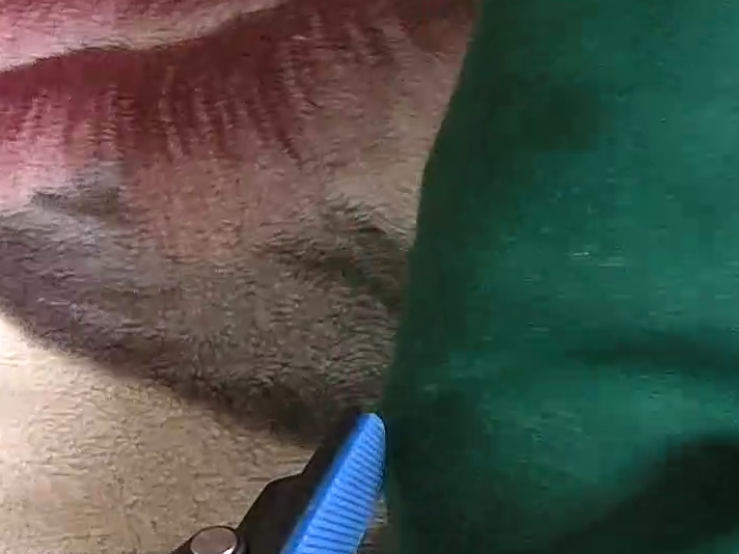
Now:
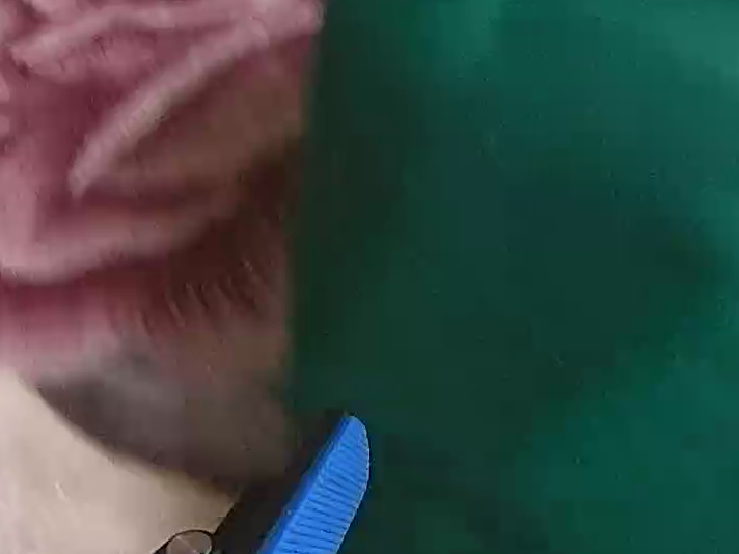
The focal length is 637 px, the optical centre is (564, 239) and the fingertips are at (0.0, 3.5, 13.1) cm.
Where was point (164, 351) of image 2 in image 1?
[139, 187]
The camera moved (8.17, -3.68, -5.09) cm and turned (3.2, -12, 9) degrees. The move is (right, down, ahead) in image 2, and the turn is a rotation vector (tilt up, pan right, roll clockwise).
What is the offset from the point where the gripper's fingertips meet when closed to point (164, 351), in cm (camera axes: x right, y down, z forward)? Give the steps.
Match in image 1: (139, 187)
Lens distortion: too large to triangulate
Estimated depth ≈ 22.7 cm
Right of the camera ≈ -16.9 cm
Down from the camera ≈ 4.7 cm
Offset = (right, down, depth) - fingertips = (-16.9, 4.7, 22.7) - (0.0, 3.5, 13.1) = (-16.9, 1.2, 9.6) cm
Between the fingers? no
